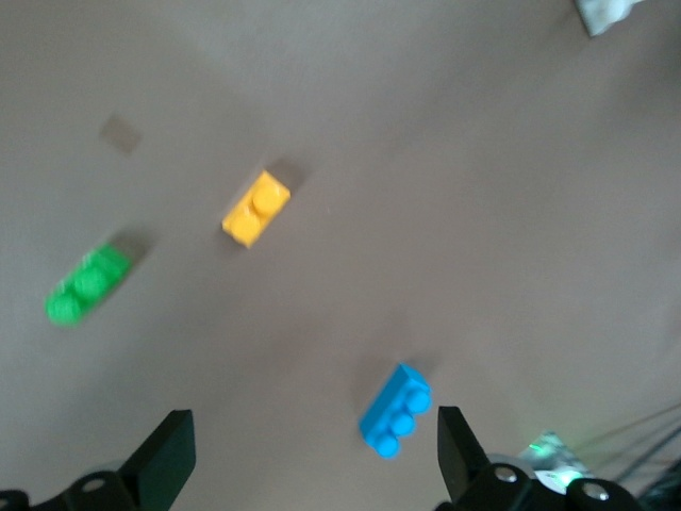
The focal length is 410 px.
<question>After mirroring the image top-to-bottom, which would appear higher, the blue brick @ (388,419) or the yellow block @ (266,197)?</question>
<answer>the blue brick</answer>
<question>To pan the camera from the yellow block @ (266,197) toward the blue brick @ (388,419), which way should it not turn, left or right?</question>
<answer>left</answer>
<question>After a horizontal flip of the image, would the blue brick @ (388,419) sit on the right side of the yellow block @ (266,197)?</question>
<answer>no</answer>
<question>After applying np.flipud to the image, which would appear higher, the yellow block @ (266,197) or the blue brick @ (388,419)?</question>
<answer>the blue brick</answer>
